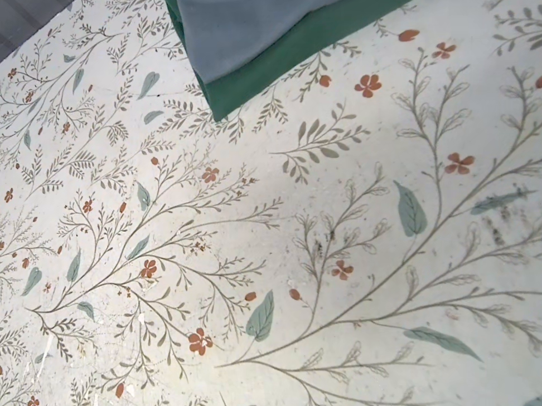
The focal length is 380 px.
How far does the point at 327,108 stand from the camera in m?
0.298

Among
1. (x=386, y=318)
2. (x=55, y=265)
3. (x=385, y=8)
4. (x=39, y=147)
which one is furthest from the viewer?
(x=39, y=147)

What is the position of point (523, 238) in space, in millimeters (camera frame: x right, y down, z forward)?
(127, 19, 232)

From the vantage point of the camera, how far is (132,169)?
344 millimetres

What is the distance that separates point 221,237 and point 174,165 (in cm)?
8.5

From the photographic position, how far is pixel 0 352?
32.2 cm

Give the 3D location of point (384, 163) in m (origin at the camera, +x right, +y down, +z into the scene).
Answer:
(0.069, -0.023, 0.270)

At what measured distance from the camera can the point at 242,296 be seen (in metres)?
0.267

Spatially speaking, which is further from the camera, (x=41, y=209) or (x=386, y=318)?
(x=41, y=209)

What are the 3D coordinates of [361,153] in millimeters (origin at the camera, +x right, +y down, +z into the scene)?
(56, -30, 278)

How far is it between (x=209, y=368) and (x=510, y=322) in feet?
0.565

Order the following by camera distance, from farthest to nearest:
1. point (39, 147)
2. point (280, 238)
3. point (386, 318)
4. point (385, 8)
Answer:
point (39, 147)
point (385, 8)
point (280, 238)
point (386, 318)

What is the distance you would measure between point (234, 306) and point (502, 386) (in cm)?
15.0

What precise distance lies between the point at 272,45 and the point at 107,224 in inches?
7.94

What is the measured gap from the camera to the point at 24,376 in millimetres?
302

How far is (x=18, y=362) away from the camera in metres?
0.309

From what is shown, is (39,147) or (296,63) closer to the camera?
(296,63)

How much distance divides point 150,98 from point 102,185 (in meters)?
0.094

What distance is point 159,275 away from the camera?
29.5 cm

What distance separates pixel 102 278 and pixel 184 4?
9.46 inches

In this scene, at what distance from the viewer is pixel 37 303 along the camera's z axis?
32.8cm

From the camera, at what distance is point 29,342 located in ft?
1.031

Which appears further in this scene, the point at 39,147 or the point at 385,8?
the point at 39,147
